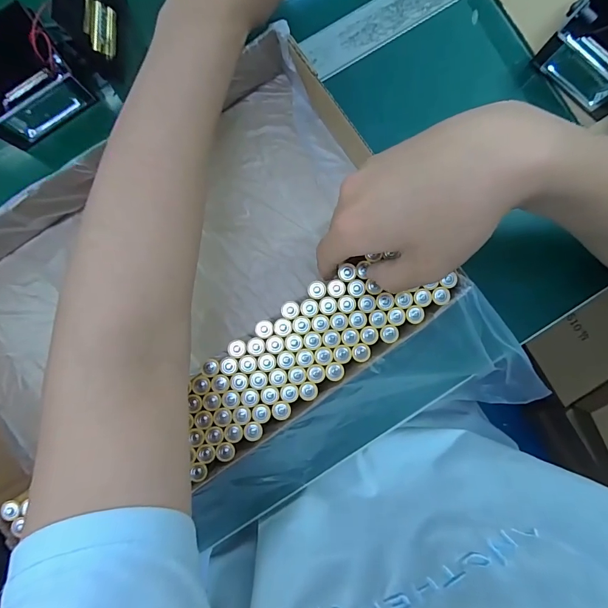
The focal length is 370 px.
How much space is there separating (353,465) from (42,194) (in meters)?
0.352

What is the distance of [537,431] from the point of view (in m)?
0.997

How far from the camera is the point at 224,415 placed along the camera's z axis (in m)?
0.283

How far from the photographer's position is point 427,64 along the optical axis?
0.335m

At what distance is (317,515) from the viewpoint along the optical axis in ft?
1.071

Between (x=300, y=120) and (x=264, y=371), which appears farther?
(x=300, y=120)

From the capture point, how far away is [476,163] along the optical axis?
0.169 meters

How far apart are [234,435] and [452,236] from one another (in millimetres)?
205

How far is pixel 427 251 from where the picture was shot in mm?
199

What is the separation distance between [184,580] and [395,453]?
23.1cm

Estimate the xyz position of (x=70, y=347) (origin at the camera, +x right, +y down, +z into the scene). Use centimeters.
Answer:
(-12.2, 2.2, 20.5)

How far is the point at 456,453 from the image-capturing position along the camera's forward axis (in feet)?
1.121

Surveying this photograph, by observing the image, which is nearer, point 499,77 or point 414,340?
point 414,340

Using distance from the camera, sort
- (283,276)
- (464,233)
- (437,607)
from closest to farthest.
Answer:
(464,233), (437,607), (283,276)

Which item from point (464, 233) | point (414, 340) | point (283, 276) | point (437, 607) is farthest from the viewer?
point (283, 276)

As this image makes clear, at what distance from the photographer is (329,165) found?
0.325 metres

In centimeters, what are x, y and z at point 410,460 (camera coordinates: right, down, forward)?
(10.1, 14.5, 35.1)

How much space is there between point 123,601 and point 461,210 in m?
0.222

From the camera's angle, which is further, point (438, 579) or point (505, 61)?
point (505, 61)

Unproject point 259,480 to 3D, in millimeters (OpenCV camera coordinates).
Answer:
(-35, 145, 319)

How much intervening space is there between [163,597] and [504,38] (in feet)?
1.555

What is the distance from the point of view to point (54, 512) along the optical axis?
0.178 metres

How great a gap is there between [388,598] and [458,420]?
0.226 m
